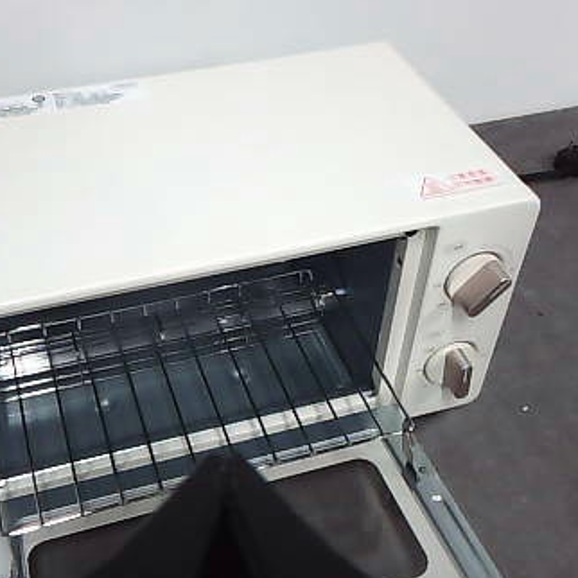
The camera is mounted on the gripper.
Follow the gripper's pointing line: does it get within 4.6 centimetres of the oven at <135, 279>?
no
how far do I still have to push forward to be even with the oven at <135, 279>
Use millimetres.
280 millimetres along the approach axis.
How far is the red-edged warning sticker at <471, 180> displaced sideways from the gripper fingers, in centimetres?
That's 13.8 centimetres to the right.
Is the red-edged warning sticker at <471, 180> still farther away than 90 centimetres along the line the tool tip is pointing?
no
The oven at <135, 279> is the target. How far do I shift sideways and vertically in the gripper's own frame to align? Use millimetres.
Shift 45 millimetres to the left and 53 millimetres down.
